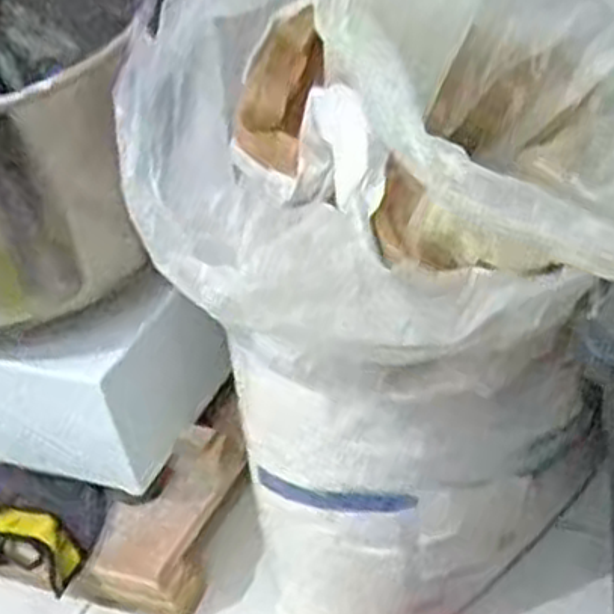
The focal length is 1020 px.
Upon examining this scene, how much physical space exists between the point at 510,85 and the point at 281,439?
333mm

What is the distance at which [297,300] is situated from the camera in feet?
2.072

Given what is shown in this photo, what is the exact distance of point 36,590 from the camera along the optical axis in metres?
1.042

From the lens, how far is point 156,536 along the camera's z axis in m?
1.008

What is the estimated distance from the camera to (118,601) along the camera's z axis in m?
1.001

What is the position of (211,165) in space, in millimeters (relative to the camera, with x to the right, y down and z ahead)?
(-57, -87, 677)

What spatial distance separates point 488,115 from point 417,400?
219 millimetres

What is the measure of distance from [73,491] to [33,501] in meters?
0.039

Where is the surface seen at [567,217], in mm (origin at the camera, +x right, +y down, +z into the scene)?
(140, -48, 539)

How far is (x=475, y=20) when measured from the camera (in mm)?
694

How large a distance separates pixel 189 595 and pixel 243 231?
1.369 feet

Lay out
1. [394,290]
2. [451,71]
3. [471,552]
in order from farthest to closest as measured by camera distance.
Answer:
1. [471,552]
2. [451,71]
3. [394,290]

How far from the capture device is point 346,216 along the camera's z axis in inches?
26.61

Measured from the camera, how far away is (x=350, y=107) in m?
0.659

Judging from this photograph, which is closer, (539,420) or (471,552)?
(539,420)

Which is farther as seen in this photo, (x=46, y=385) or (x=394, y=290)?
(x=46, y=385)

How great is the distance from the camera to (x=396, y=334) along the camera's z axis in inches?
25.24

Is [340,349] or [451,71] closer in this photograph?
[340,349]

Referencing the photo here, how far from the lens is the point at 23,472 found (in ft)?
3.473

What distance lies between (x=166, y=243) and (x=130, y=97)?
96 millimetres

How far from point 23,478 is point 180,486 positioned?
0.151 meters

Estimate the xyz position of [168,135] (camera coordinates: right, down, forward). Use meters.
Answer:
(-0.083, -0.105, 0.676)

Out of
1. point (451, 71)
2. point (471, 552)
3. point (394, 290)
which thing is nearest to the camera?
point (394, 290)
